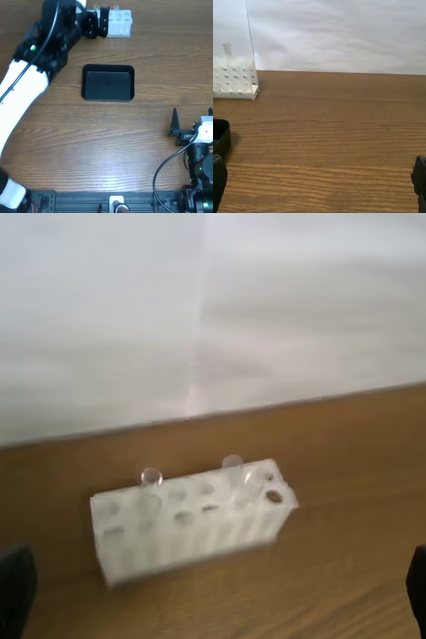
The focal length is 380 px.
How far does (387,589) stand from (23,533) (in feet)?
1.274

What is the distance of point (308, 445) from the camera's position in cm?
51.1

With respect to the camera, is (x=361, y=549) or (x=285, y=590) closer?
(x=285, y=590)

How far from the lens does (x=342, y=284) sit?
41.1cm

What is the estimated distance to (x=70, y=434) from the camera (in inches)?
18.76

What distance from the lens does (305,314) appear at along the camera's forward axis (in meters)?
0.431

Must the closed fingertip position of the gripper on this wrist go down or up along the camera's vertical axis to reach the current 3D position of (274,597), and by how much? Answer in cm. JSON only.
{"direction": "down", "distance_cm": 13.8}

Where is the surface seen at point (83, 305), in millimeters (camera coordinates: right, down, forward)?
(-116, -108, 346)

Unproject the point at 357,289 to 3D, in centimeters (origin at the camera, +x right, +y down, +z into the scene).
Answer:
(16.1, -15.2, 42.1)

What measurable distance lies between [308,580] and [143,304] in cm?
32.6

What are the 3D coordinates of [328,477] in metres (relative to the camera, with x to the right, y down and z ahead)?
(0.147, 0.065, 0.484)

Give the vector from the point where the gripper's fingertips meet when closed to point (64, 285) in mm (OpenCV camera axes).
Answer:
(-128, -156, 231)

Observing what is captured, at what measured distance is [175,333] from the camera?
400 mm

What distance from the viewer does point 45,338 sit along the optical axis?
36.1 cm

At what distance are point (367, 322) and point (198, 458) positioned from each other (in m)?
0.268

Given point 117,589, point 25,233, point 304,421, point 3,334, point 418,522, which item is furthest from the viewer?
point 304,421

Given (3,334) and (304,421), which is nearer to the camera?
(3,334)

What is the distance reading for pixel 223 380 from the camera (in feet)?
1.566

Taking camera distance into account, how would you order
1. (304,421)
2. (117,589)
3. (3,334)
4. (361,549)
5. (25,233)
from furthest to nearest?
1. (304,421)
2. (361,549)
3. (117,589)
4. (3,334)
5. (25,233)

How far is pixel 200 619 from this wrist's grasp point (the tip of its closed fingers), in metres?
0.309

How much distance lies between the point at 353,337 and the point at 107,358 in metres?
0.302

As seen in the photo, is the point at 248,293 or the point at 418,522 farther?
the point at 418,522

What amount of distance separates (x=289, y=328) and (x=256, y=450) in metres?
0.158

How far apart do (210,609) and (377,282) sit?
0.390 m

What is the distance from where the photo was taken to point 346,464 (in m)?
0.500

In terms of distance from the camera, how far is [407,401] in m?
0.587

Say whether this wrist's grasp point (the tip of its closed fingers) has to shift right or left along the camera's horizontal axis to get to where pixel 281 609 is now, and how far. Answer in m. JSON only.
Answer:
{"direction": "right", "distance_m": 0.066}
